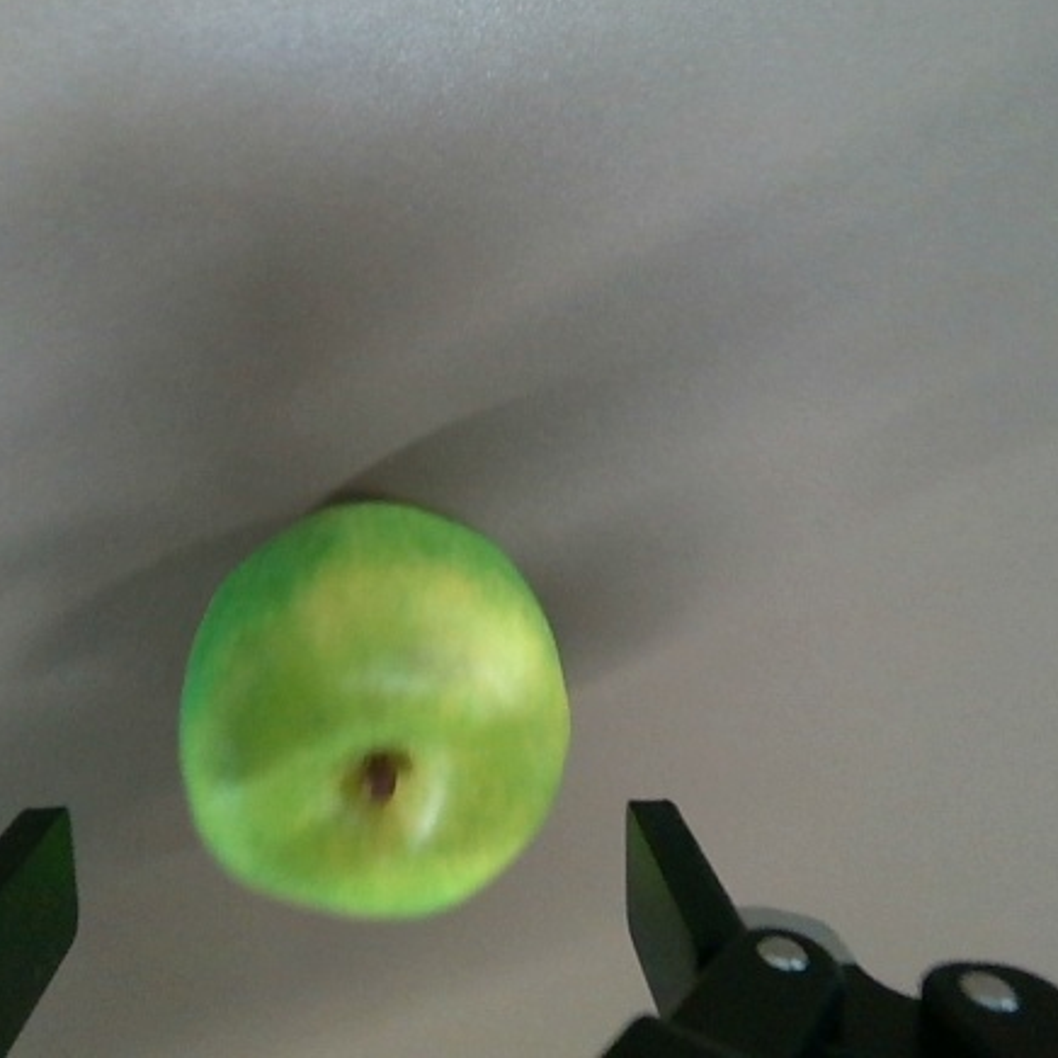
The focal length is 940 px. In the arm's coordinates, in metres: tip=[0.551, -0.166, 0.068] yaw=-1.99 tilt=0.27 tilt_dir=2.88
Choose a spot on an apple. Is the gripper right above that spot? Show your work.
Apple: at (372, 709)
Where the gripper would land: (351, 786)
Error right in the image ≈ 0.005 m
Error up in the image ≈ 0.016 m
Image right, in the arm's axes = (cos(yaw), sin(yaw)) = (cos(-1.99), sin(-1.99)) = (-0.407, -0.913)
Image up, in the arm's axes = (-sin(yaw), cos(yaw)) = (0.913, -0.407)
Move = error right · image right + error up · image up = 0.005 · (-0.407, -0.913) + 0.016 · (0.913, -0.407) = (0.013, -0.011) m
Target = tip + move = (0.551, -0.166) + (0.013, -0.011) = (0.564, -0.177) m
Length of the move = √(0.013² + (-0.011)²) = 0.017 m
Lined up (within 0.02 m)? 0.017 < 0.02, so yes
